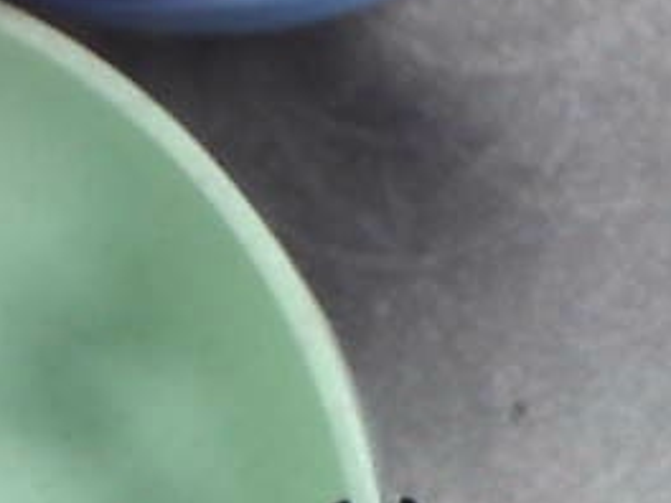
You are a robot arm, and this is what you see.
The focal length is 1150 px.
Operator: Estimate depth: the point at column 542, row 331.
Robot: 207 millimetres
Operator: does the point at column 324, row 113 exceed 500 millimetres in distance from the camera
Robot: no
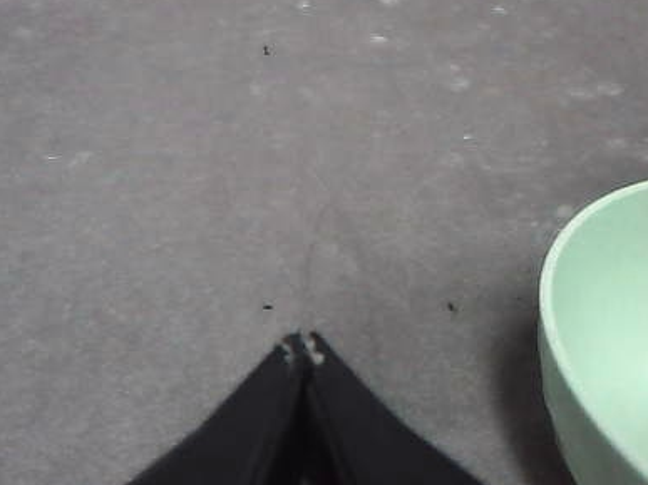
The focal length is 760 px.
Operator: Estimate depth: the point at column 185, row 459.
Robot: 89 millimetres
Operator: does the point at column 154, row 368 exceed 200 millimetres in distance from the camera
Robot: yes
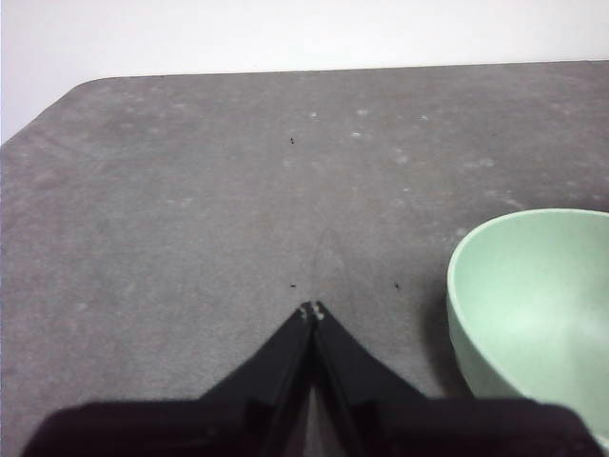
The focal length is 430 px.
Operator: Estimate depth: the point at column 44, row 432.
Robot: 53 millimetres
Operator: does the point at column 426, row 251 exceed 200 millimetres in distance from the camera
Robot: yes
